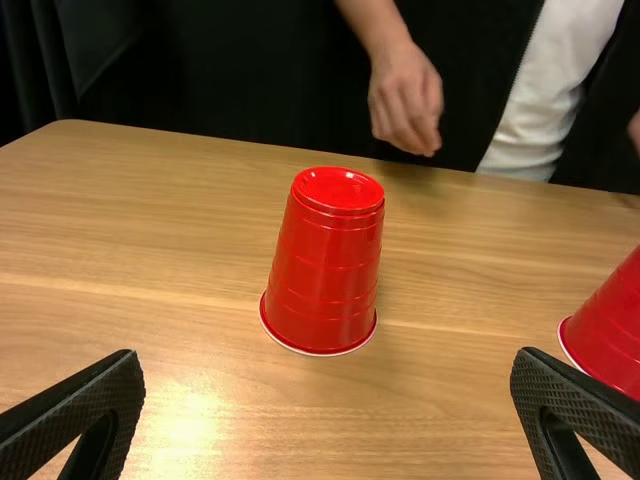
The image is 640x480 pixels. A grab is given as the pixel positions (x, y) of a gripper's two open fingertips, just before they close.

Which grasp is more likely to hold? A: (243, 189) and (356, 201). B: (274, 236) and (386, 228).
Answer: B

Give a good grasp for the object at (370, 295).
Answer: [[266, 223], [394, 245]]

